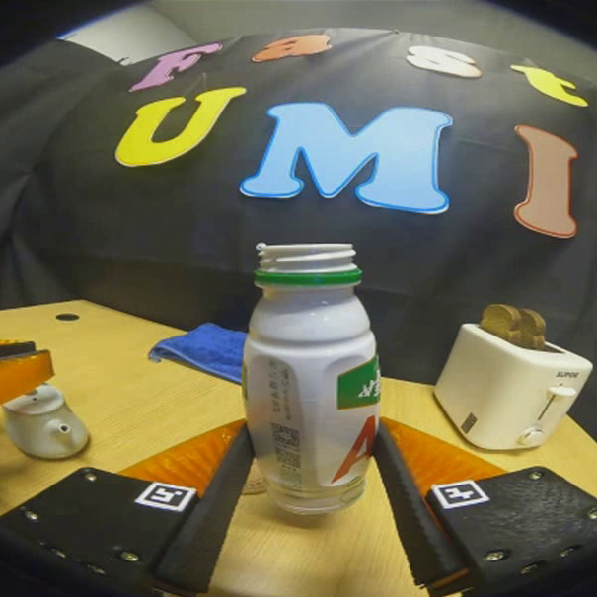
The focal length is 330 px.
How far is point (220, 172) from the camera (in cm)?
55.4
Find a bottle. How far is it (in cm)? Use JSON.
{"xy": [311, 359], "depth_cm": 10.5}
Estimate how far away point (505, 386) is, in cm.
27.6
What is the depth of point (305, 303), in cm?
10.7
